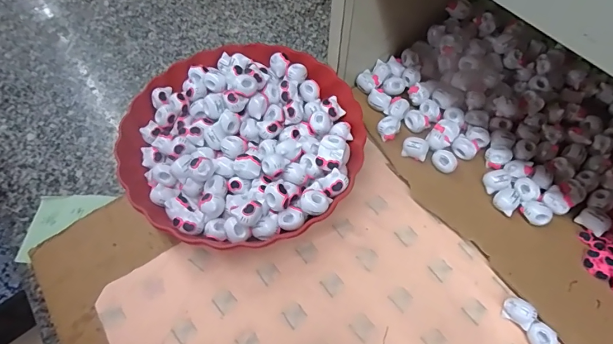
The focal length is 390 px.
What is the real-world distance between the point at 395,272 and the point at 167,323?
21.2 centimetres

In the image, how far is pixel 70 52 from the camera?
518 millimetres

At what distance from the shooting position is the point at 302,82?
0.441m

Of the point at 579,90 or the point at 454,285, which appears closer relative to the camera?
the point at 454,285

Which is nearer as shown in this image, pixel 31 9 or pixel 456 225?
pixel 456 225

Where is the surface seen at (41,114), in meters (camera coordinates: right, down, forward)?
(-0.315, -0.069, 0.469)

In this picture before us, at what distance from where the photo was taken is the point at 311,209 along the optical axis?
34.9 centimetres

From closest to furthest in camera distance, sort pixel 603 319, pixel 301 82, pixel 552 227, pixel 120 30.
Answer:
pixel 603 319 → pixel 552 227 → pixel 301 82 → pixel 120 30

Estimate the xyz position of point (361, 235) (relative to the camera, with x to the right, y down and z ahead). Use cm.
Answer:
(5.5, 6.3, 39.2)

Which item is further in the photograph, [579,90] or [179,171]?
[579,90]

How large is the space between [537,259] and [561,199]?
64 millimetres

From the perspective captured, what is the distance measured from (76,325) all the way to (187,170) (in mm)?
166

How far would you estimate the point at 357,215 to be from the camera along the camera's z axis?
0.401 meters

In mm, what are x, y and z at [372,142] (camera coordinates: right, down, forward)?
(73, -33, 438)

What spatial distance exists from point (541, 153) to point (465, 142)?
7.7 centimetres

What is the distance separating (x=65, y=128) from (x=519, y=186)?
19.61 inches

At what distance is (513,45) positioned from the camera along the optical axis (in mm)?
437

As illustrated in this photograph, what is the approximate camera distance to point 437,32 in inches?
17.93

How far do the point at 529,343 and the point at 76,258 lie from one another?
1.365ft

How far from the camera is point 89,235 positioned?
1.279 feet

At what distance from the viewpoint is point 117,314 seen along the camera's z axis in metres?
0.353

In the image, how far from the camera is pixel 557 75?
17.56 inches

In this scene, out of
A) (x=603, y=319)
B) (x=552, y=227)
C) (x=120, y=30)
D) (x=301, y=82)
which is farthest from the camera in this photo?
(x=120, y=30)
